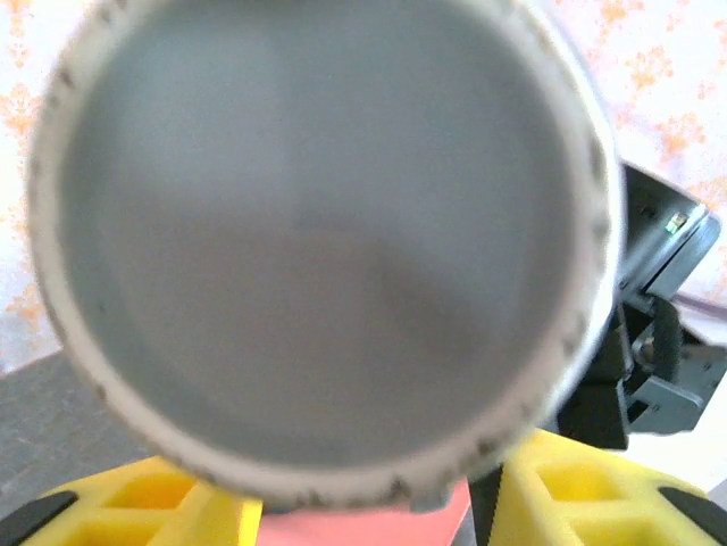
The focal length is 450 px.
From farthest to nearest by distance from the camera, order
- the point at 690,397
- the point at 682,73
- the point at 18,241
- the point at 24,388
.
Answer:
the point at 682,73 → the point at 24,388 → the point at 18,241 → the point at 690,397

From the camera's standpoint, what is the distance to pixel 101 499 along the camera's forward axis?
0.063 meters

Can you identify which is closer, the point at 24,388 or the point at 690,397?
the point at 690,397

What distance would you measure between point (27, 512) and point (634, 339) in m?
0.270

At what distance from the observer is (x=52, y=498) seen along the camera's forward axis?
62 mm

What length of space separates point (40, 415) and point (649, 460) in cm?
89.6

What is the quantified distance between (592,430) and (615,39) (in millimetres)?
693

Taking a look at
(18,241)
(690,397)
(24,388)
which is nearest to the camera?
(690,397)

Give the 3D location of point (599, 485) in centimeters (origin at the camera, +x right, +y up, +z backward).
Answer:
(3.7, -3.2, -6.8)

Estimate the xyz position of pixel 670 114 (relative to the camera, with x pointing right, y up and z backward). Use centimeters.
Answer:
(49.5, 25.2, -70.0)

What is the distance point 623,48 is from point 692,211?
57.9 centimetres

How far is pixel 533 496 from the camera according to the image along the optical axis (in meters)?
0.061

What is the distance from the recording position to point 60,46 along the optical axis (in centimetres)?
48.5

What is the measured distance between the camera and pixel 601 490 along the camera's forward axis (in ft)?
0.221

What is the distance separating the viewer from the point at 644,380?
0.774 feet

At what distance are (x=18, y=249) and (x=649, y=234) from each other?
2.124ft

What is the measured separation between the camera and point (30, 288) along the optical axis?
575 millimetres

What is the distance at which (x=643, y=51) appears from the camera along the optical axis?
0.660 m

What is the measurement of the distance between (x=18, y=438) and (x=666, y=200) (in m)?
0.668

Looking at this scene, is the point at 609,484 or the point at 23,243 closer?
the point at 609,484

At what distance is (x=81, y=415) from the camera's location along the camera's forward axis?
0.569 m

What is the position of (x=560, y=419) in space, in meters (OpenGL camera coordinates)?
(0.078, -0.056, -0.172)
